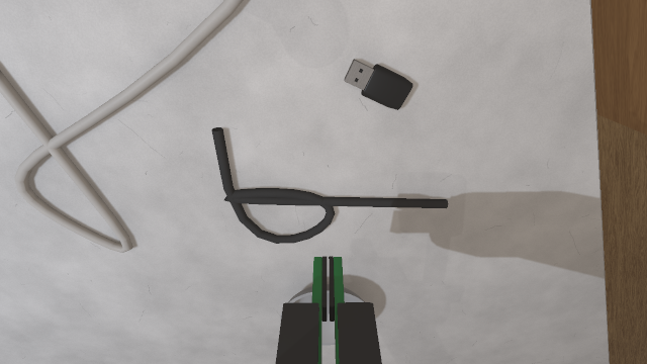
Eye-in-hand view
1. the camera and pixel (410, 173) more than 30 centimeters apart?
No
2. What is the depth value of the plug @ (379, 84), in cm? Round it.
~16 centimeters
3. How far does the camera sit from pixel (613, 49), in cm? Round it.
~57 centimeters
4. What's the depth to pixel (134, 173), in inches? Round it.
~8 inches
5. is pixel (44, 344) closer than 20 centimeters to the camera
No
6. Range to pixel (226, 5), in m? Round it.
~0.14 meters
